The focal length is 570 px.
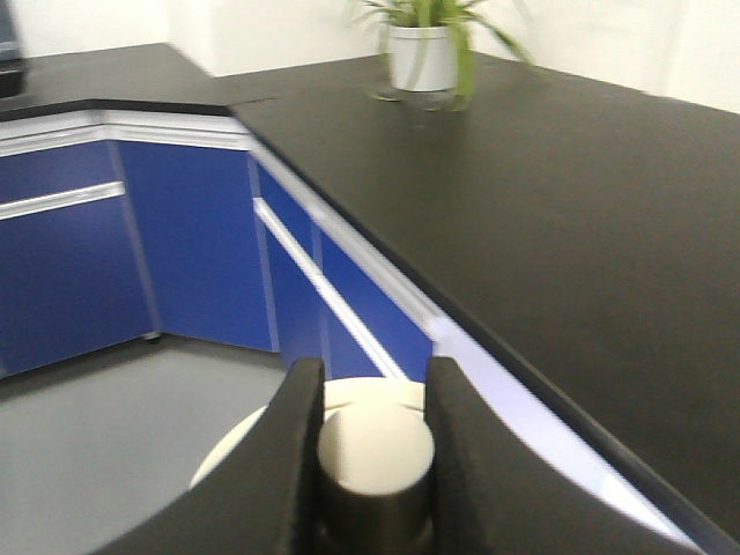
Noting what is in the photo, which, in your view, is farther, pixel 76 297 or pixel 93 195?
pixel 76 297

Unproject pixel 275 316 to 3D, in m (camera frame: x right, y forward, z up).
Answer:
(-0.257, 1.532, -0.160)

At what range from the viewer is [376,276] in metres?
0.773

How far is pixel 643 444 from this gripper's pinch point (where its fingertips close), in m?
0.332

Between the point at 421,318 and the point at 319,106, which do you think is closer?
the point at 421,318

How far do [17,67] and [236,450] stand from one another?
5.326 ft

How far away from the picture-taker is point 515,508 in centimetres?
6.8

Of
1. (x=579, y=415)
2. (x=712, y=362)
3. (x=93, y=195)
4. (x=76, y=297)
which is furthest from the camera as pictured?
(x=76, y=297)

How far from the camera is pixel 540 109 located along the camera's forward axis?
109.1 cm

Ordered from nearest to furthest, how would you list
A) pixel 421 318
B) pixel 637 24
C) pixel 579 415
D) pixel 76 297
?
pixel 579 415
pixel 421 318
pixel 637 24
pixel 76 297

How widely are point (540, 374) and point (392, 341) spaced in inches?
13.90

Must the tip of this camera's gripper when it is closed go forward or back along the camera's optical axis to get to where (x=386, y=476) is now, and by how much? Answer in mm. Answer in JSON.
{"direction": "back", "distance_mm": 29}

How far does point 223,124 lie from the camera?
1291 millimetres

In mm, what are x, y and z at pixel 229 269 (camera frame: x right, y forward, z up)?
(-376, 1513, -35)

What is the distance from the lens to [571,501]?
2.76 inches

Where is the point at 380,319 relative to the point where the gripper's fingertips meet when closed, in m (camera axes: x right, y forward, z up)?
(0.014, 0.686, -0.059)

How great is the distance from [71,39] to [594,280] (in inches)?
76.49

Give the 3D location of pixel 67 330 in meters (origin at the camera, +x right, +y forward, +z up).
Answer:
(-0.818, 1.547, -0.198)

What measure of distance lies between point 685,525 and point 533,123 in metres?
0.786

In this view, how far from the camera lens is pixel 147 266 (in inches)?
62.15

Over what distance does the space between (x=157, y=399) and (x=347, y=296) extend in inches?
33.83

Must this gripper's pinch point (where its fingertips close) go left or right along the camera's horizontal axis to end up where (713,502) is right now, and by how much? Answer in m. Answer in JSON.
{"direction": "right", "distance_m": 0.203}

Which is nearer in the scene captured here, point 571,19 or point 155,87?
point 571,19

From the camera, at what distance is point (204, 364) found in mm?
1644

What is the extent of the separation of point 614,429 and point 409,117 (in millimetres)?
795

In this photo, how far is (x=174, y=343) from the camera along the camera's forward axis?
1.737 metres

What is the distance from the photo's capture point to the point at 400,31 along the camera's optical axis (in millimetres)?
1197
